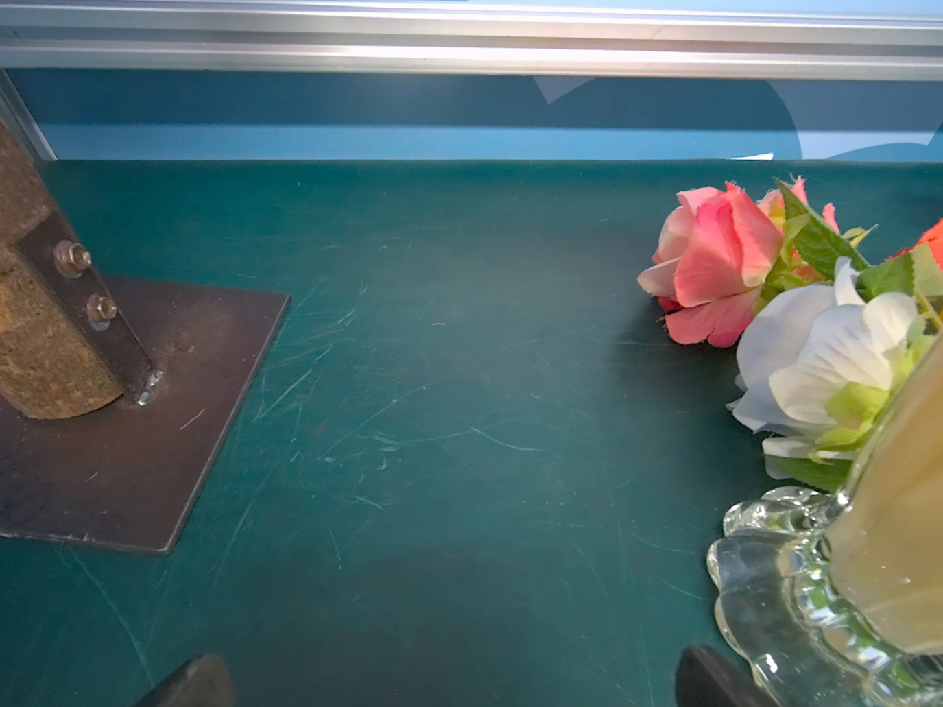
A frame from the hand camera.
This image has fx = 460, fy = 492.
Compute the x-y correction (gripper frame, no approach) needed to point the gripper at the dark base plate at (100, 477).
0.140 m left / 0.023 m down.
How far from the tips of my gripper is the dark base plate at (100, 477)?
0.165 m.
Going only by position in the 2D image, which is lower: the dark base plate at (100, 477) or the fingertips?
The fingertips.
